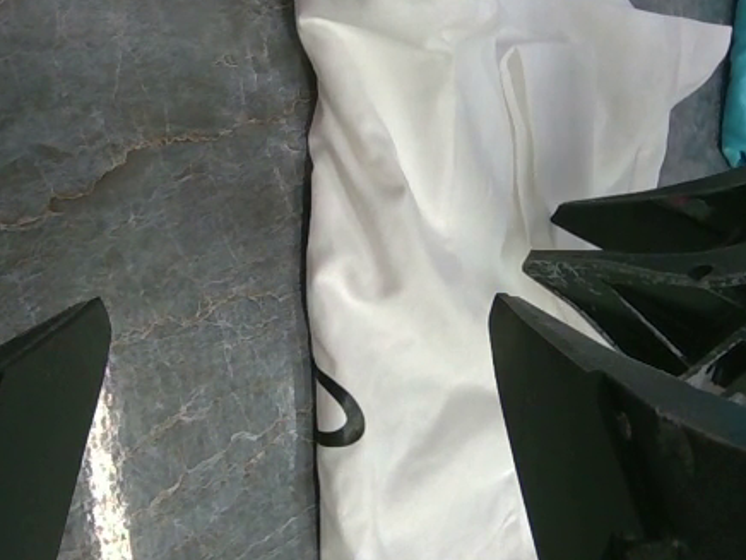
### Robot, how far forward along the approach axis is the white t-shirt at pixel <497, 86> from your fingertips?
I'd say 175 mm.

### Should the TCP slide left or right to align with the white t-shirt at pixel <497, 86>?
I'm going with right.

